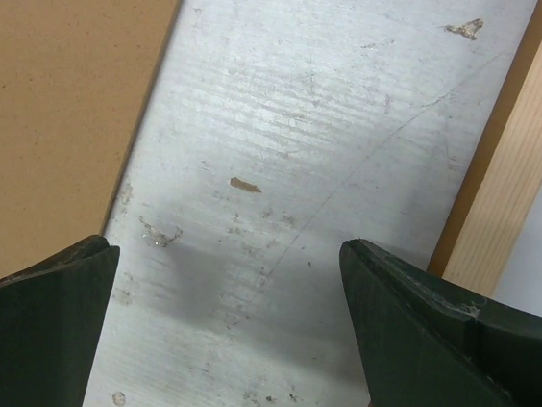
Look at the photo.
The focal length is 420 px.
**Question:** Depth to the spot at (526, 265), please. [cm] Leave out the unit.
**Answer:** 14.5

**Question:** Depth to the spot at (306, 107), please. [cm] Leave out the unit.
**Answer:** 15.3

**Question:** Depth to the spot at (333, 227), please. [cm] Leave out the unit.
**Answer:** 15.5

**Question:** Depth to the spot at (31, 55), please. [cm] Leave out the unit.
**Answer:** 16.9

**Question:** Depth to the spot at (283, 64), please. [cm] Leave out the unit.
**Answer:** 15.3

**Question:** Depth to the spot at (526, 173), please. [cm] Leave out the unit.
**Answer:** 13.1

